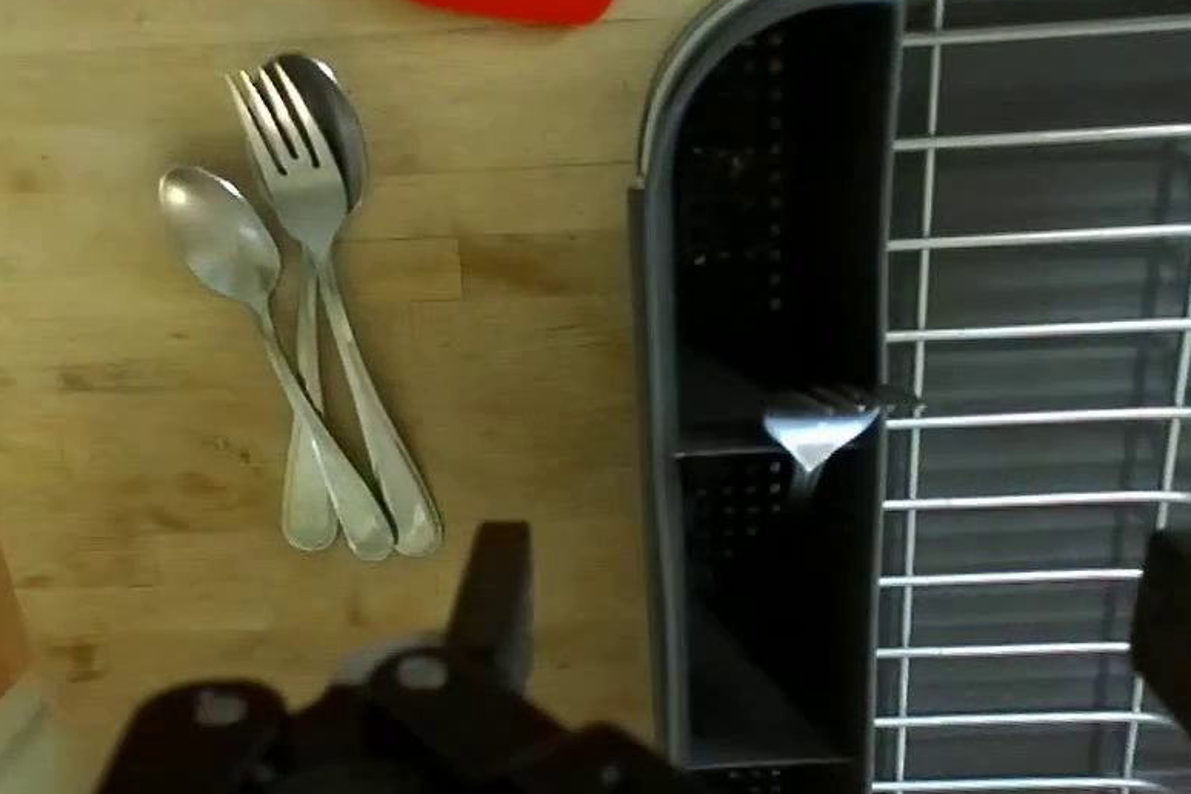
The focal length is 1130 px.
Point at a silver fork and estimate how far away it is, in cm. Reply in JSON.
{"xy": [310, 193], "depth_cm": 39.5}
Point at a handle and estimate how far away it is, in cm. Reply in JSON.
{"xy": [365, 523], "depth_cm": 45.1}
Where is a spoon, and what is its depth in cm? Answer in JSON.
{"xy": [214, 223], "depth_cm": 39.7}
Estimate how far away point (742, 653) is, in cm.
36.3
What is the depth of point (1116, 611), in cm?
40.6
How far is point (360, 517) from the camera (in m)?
0.450
